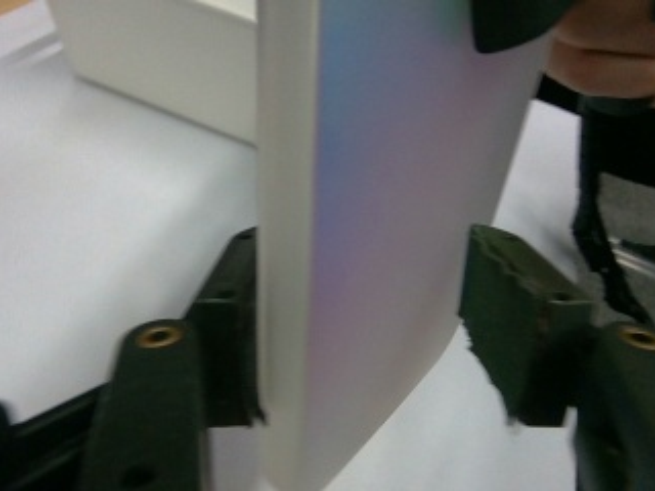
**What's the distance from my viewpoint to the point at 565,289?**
78 millimetres

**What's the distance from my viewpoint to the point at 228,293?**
76 millimetres

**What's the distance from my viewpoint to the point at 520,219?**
325 millimetres

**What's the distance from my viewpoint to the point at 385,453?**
206 millimetres

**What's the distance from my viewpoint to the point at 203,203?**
283 millimetres

